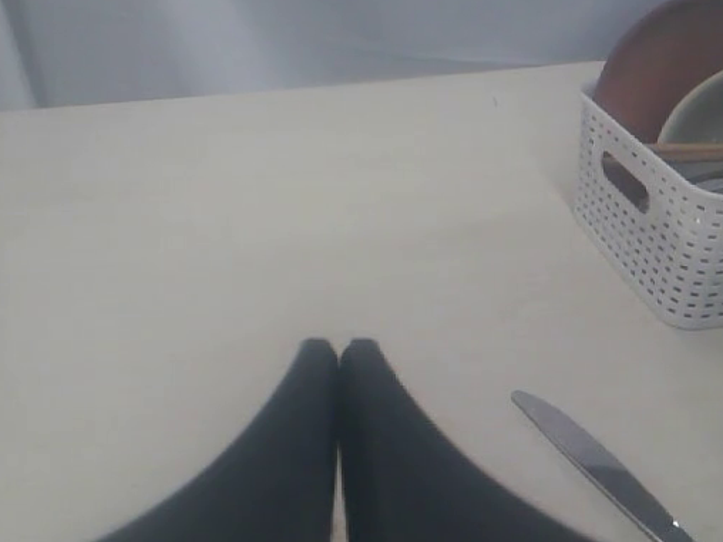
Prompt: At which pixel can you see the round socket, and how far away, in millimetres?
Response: I don't see any round socket in this image.

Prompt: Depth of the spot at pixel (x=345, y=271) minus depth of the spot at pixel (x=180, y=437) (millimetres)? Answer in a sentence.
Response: The difference in camera distance, the spot at pixel (x=345, y=271) minus the spot at pixel (x=180, y=437), is 96 mm.

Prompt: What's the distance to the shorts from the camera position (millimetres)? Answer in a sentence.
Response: This photo doesn't show any shorts.

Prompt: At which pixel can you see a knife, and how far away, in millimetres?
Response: (x=616, y=484), 316 mm

